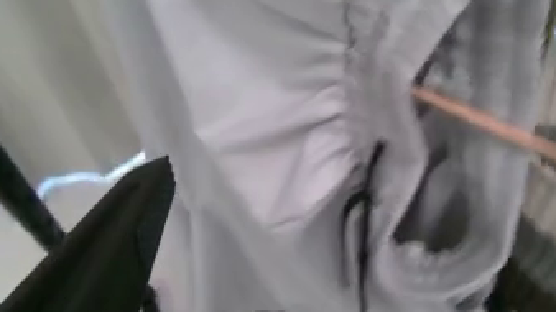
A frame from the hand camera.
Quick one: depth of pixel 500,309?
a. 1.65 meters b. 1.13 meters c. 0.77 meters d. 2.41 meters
b. 1.13 meters
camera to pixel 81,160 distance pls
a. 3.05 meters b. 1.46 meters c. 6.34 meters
b. 1.46 meters
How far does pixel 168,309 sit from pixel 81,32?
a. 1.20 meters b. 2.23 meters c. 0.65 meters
c. 0.65 meters
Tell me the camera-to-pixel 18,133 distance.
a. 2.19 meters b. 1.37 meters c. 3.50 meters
b. 1.37 meters
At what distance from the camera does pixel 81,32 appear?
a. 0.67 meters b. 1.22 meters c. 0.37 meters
b. 1.22 meters
